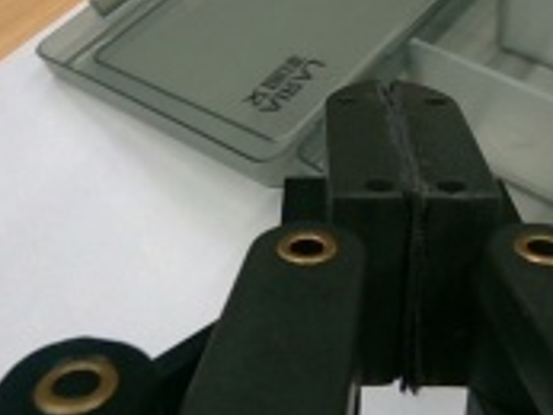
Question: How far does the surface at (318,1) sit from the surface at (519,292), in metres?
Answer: 0.211 metres.

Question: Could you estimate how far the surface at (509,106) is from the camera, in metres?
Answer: 0.174 metres.

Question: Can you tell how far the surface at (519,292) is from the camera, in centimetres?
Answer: 7.0 centimetres.

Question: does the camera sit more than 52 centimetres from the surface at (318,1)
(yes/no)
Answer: No.

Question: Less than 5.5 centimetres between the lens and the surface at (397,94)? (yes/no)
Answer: No.

